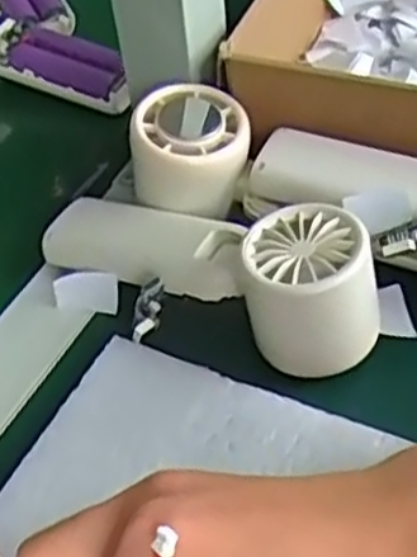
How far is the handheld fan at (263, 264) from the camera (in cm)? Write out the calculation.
Opposite edges: (43, 256), (374, 262)
True size ≈ 14.7 cm
Apparent size = √((374 - 43)² + (262 - 256)²) = 331 px
Focal length ≈ 880 px
Depth = focal length · true size / apparent size = 880 · 14.7 / 331 = 39.1 cm
